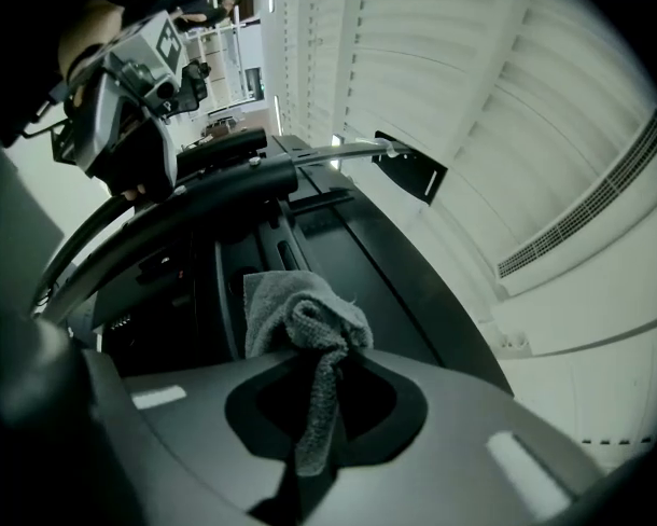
Input: what's the real distance point (401, 346) to point (403, 160)
A: 28.4 cm B: 42.8 cm C: 96.7 cm D: 64.3 cm
Output: B
Input: Which one is more distant from the lens: point (485, 257) or point (346, 289)?
A: point (346, 289) B: point (485, 257)
Output: B
Input: What's the camera depth reading for point (403, 160)?
A: 36.0 cm B: 59.0 cm
Output: A
